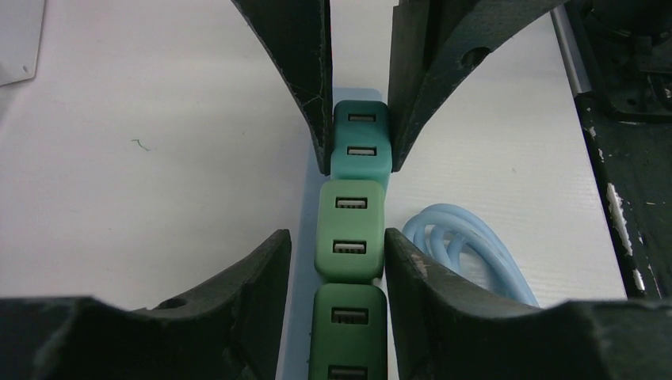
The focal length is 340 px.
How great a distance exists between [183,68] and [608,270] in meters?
0.32

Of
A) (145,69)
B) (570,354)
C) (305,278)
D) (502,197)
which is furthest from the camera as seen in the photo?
(145,69)

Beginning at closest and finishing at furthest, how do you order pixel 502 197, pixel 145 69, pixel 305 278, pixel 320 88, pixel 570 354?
pixel 570 354, pixel 320 88, pixel 305 278, pixel 502 197, pixel 145 69

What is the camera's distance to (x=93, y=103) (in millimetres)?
256

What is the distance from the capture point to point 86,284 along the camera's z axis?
19.3 centimetres

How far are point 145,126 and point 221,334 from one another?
0.23 metres

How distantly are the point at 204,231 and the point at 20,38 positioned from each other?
0.23m

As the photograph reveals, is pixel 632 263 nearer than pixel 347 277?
No

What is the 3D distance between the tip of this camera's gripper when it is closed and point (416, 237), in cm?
5.7

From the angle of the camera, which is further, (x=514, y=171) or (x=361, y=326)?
(x=514, y=171)

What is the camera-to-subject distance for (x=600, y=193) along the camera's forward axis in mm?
216

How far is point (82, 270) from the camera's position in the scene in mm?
197

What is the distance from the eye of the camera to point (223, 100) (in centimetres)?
25.5

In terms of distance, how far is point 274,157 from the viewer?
23.1cm

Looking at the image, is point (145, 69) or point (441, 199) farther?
point (145, 69)

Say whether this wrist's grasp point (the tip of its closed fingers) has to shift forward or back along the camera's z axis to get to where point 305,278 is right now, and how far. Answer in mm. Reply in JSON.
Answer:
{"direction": "forward", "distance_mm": 43}

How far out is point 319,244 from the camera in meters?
0.13

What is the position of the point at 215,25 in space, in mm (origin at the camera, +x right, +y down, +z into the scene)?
(-109, -143, 293)

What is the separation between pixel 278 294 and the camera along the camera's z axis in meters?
0.12

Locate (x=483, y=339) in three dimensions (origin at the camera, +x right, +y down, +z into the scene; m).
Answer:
(0.020, 0.021, 0.048)

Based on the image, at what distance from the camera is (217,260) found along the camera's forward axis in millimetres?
199

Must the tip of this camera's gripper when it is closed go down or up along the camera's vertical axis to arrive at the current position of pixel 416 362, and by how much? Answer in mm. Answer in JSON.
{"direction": "down", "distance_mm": 25}

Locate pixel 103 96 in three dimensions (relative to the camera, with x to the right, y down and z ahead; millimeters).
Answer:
(-182, -72, 258)

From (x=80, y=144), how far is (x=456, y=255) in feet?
0.85

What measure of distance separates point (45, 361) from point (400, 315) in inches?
3.58

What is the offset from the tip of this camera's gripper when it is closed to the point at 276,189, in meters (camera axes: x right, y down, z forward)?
(-0.039, -0.020, 0.070)

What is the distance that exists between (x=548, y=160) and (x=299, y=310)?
0.19m
